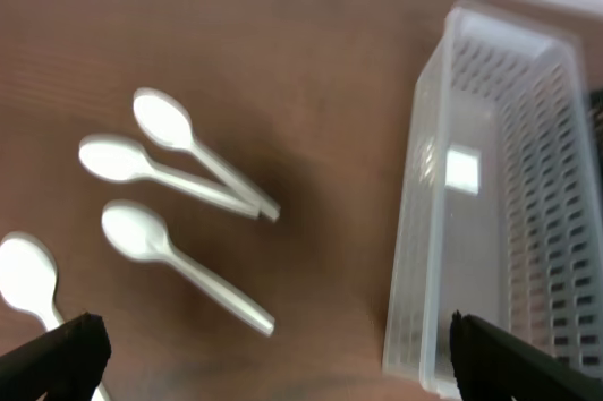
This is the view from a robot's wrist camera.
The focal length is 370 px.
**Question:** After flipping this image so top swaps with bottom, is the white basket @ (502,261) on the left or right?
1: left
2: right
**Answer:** 2

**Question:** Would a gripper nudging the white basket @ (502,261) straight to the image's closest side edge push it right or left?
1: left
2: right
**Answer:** 2

